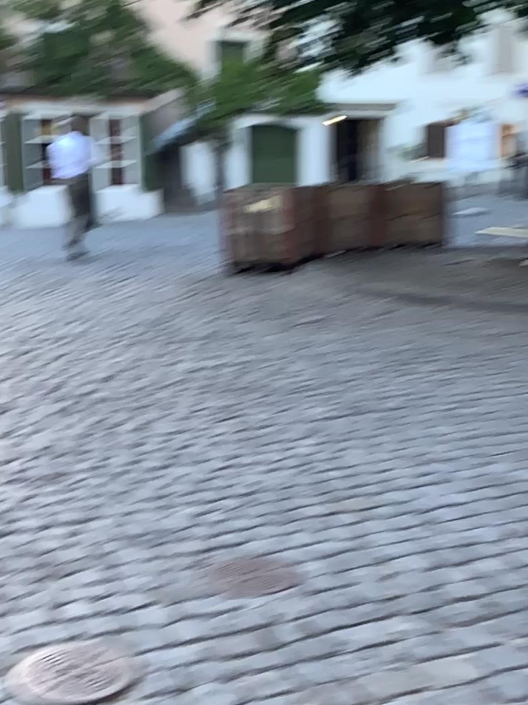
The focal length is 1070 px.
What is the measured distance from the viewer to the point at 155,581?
10.9ft

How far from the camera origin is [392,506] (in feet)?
13.1

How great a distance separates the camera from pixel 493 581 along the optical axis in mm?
3262

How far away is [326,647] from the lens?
2850 mm

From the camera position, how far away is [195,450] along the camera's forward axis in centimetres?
480

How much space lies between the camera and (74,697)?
2580 mm

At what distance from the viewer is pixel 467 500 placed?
4.02 meters

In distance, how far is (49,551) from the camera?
3601 millimetres

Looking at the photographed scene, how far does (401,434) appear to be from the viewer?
493cm
